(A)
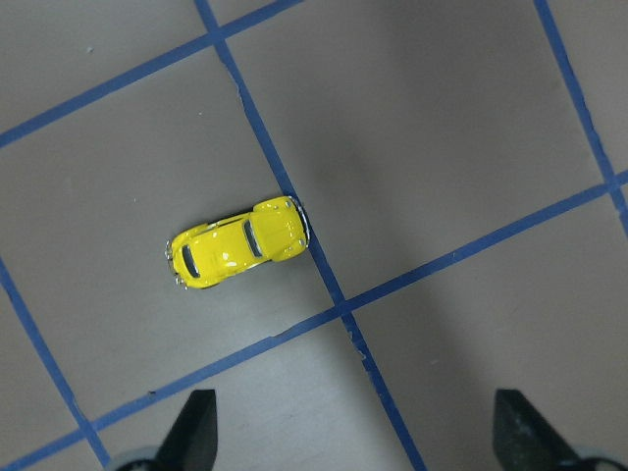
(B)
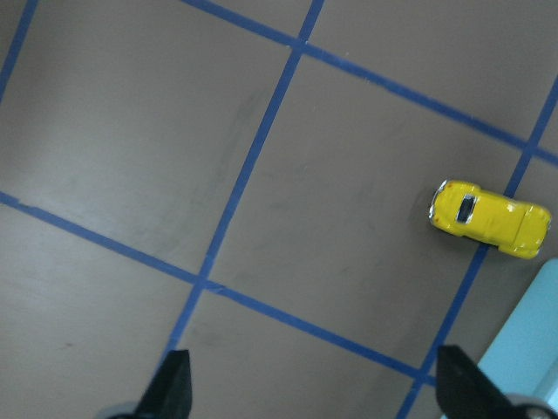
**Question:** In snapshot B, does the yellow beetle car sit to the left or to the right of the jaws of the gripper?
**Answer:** Right

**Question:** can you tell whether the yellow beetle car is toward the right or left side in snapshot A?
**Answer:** Left

